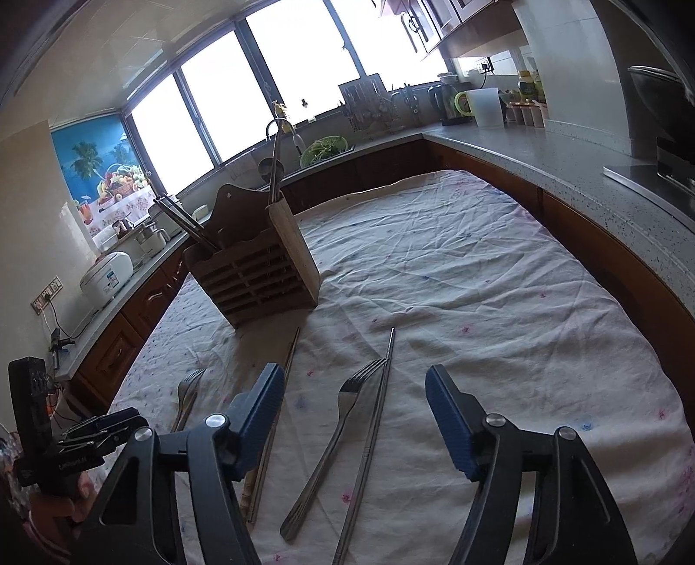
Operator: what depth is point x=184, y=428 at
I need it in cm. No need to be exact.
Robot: 25 cm.
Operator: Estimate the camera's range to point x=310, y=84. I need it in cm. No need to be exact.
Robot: 146 cm.
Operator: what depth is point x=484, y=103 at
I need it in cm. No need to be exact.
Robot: 69 cm.
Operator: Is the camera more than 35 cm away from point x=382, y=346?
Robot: No.
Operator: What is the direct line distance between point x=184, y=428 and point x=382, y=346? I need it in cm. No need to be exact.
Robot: 25 cm.
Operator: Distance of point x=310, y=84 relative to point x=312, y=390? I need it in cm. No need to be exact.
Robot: 206 cm.
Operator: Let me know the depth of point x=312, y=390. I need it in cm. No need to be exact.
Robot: 24 cm.
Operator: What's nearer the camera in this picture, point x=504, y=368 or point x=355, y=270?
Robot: Point x=504, y=368.
